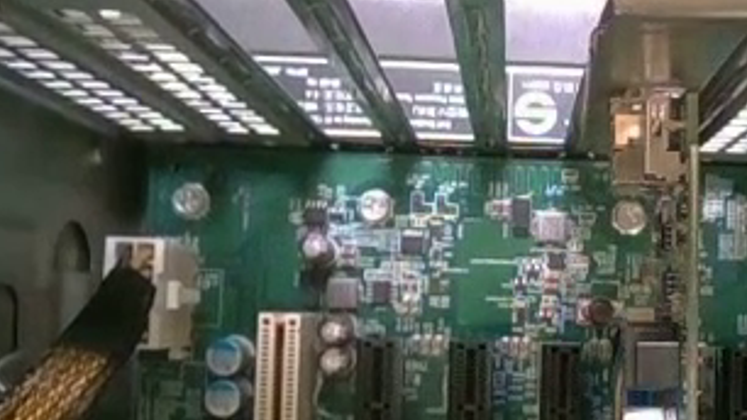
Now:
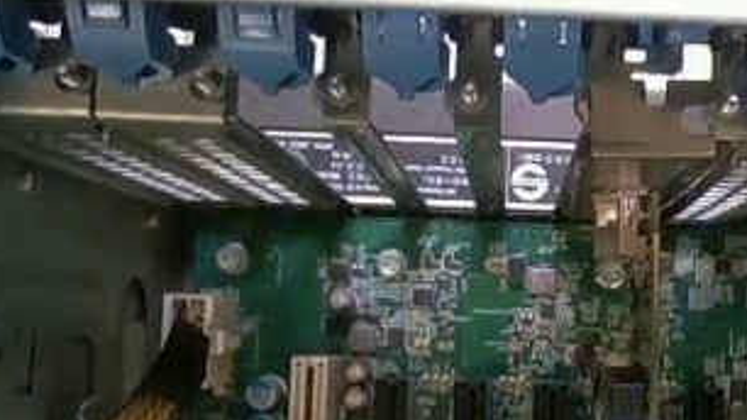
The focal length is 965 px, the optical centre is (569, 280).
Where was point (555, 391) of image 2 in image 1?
[566, 354]
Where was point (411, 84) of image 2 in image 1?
out of view
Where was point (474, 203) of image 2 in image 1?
[472, 136]
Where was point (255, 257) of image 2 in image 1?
[217, 199]
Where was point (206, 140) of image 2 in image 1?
[128, 17]
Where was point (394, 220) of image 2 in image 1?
[379, 158]
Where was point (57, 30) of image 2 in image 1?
out of view
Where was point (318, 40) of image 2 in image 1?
out of view
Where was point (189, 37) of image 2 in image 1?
out of view
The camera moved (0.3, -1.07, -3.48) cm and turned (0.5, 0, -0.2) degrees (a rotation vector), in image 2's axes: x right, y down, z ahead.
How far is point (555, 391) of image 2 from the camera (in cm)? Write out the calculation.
Same point in image 1: (566, 354)
Lens distortion: small
Corrected for the turn = (566, 354) rotated by (-0.5, 0, 0.2) degrees = (566, 362)
Shift in y = 362 - 391 = -29 px
Pixels from centre = 362 - 280 = 82 px
Depth = (focal length * move down - pixels from centre * move ahead) / shift = (965 * (-1.07) - 82 * (-3.48)) / (-29) = (-1032.55 - (-285.36)) / (-29) = -747.19 / (-29) = 25.8 cm
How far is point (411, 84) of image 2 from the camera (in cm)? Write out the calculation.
Same point in image 1: out of view, so can't triangulate
Estimated depth ~ 14.1 cm
